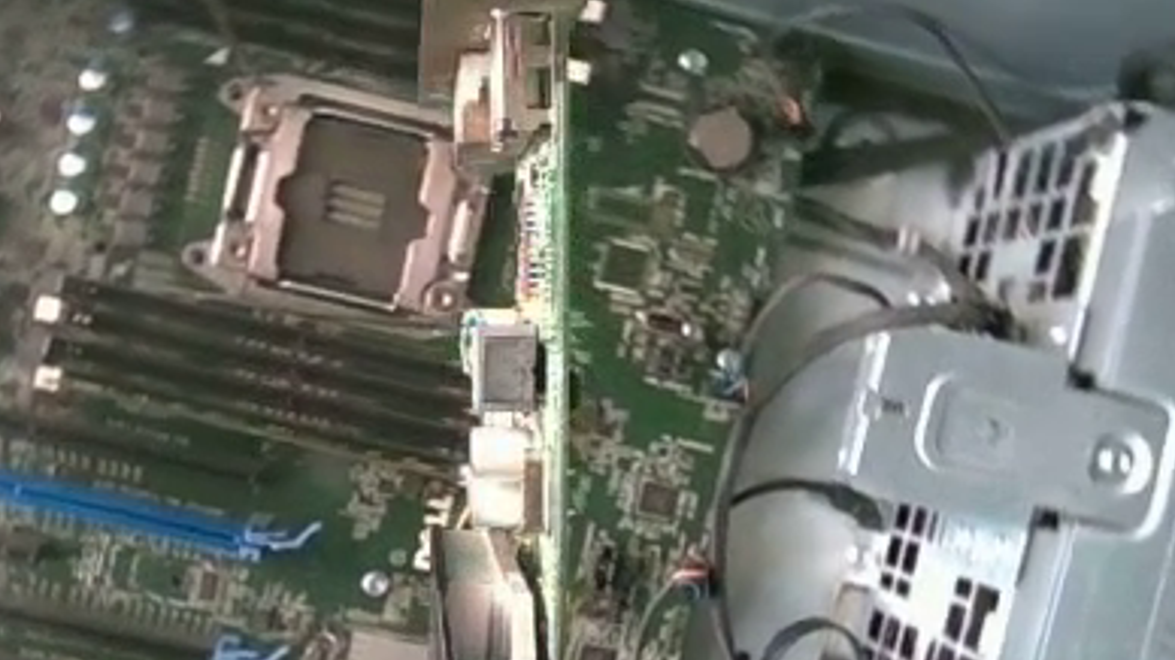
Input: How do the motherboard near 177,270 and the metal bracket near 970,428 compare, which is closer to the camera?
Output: the metal bracket
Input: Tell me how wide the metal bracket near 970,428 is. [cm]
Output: 4.7 centimetres
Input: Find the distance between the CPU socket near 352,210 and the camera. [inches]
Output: 15.6 inches
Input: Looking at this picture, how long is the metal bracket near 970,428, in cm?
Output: 8.7 centimetres
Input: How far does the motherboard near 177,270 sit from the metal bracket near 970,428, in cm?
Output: 24.8 centimetres
